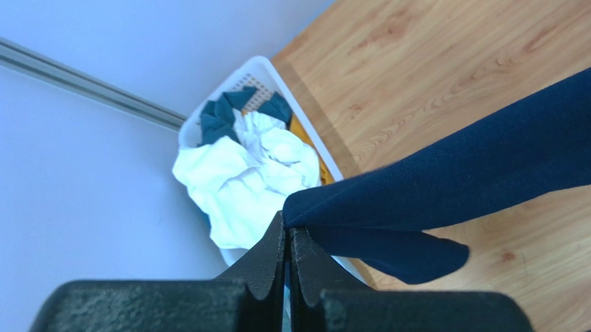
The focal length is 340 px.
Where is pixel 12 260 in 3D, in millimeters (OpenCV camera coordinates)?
(-320, 107, 366)

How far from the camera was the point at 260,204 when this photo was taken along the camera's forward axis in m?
0.573

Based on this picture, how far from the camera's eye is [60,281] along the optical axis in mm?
395

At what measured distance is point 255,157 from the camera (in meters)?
0.626

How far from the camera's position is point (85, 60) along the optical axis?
1.958ft

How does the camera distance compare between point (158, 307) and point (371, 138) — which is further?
point (371, 138)

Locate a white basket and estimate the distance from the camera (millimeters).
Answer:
(261, 66), 656 millimeters

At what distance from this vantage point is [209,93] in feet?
2.612

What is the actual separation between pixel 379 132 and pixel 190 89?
43.4cm

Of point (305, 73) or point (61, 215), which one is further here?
point (305, 73)

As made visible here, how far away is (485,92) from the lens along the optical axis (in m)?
0.541

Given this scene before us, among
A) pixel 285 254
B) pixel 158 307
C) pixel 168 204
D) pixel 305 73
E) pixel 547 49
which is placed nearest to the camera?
pixel 158 307

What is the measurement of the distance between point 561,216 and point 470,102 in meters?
0.212

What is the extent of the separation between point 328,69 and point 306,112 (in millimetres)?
98

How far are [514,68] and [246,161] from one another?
45.5 centimetres

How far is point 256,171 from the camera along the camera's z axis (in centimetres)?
61.1

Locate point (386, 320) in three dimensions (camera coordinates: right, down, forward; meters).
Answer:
(0.008, 0.014, 0.031)

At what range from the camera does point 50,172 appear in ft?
1.542
